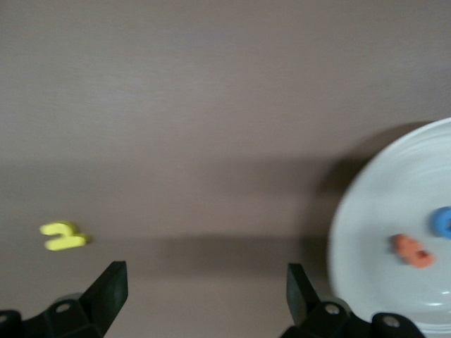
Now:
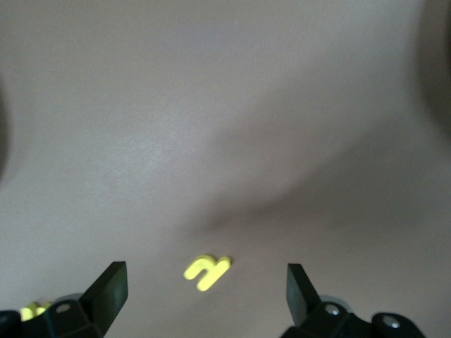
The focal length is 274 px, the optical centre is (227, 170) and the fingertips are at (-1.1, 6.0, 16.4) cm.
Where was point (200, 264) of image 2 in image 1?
[58, 228]
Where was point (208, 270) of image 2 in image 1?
[63, 235]
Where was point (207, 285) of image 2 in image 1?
[55, 247]
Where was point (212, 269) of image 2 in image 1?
[67, 237]
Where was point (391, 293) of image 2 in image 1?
out of view
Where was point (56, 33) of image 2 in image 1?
out of view
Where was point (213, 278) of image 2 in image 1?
[64, 245]
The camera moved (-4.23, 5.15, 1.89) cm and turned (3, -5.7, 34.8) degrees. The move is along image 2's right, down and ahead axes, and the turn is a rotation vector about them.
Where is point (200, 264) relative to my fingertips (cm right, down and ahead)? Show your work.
Match in image 1: (58, 228)
Lens distortion: small
With the camera's turn undone = (58, 228) rotated by (-3, 5.7, -34.8) degrees = (154, 316)
Disparity in y = 316 - 264 = 52 px
Pixels from centre = 316 - 170 = 146 px
Depth = (focal length · move down - pixels from centre · move ahead) / disparity = (274 · 5.15 - 146 · 1.89) / 52 = (1411.1 - 275.94) / 52 = 1135.16 / 52 = 21.8 cm
Right of the camera = (x - centre x) · depth / focal length = (200 - 227) · 21.8 / 274 = -2.1 cm
Down from the camera = (y - centre y) · depth / focal length = (264 - 170) · 21.8 / 274 = 7.5 cm
From the fingertips = (right, down, depth) - fingertips = (-2.1, 7.5, 21.8) - (-1.1, 6.0, 16.4) = (-1.0, 1.5, 5.4) cm
Would closing now pinch that exact spot? no
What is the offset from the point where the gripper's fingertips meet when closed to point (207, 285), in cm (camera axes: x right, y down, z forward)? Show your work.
Match in image 1: (55, 247)
Lens distortion: small
With the camera's turn undone = (55, 247) rotated by (-3, 5.7, -34.8) degrees = (161, 334)
Disparity in y = 334 - 285 = 49 px
Pixels from centre = 334 - 170 = 164 px
Depth = (focal length · move down - pixels from centre · move ahead) / disparity = (274 · 5.15 - 164 · 1.89) / 49 = (1411.1 - 309.96) / 49 = 1101.14 / 49 = 22.5 cm
Right of the camera = (x - centre x) · depth / focal length = (207 - 227) · 22.5 / 274 = -1.6 cm
Down from the camera = (y - centre y) · depth / focal length = (285 - 170) · 22.5 / 274 = 9.4 cm
From the fingertips = (right, down, depth) - fingertips = (-1.6, 9.4, 22.5) - (-1.1, 6.0, 16.4) = (-0.5, 3.4, 6.1) cm
Would closing now pinch that exact spot? no
